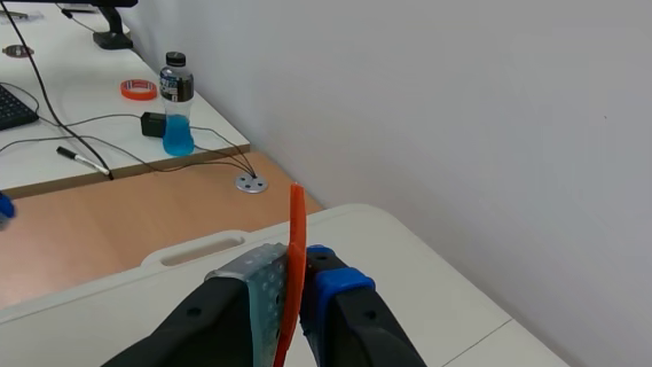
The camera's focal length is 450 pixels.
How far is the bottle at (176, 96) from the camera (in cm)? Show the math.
Real size ≈ 22.8 cm
Endpoints: (176, 52), (176, 155)
Apparent size = 155 - 52 = 103 px
Distance = focal length × real size / apparent size = 450 × 22.8 / 103 = 99.6 cm
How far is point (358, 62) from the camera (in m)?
0.805
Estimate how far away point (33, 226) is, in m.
0.804
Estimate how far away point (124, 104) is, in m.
1.163
